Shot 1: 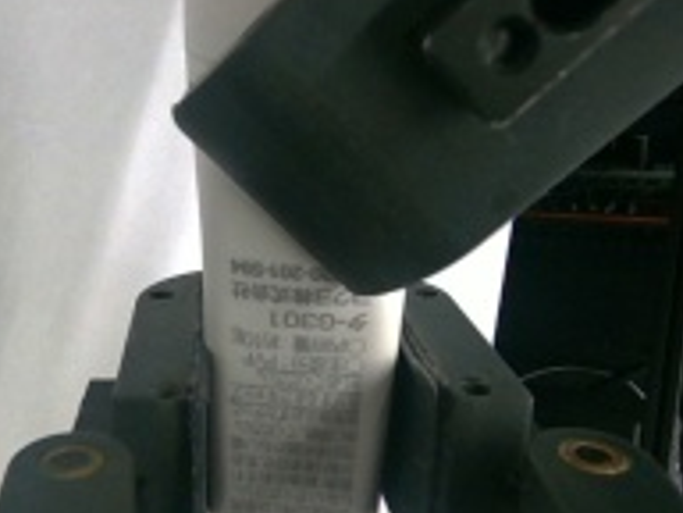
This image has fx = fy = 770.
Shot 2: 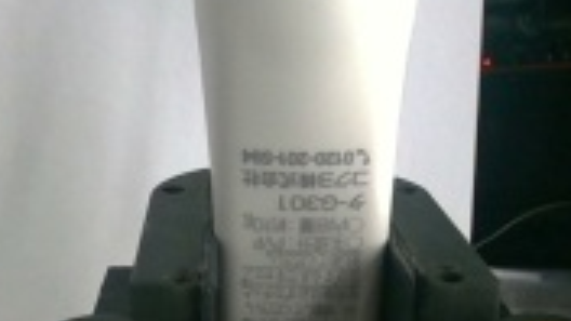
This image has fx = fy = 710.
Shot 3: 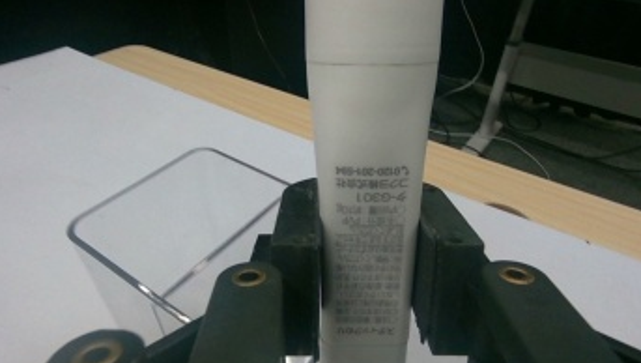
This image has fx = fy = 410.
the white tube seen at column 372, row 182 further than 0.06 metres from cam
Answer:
yes
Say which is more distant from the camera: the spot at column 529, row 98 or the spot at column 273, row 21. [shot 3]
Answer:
The spot at column 529, row 98, it's more distant.
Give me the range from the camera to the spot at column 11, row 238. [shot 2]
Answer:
Close to 0.127 metres.
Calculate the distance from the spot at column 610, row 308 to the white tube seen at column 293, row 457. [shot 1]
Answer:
Roughly 1.999 metres.
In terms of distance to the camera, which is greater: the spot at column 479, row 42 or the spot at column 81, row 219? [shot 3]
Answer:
Looks like the spot at column 479, row 42.
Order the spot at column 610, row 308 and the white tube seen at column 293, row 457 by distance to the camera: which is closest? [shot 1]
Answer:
It's the white tube seen at column 293, row 457.
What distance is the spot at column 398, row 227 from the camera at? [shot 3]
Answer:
Around 0.084 metres.
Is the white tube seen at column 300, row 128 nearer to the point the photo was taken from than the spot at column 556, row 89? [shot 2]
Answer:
yes
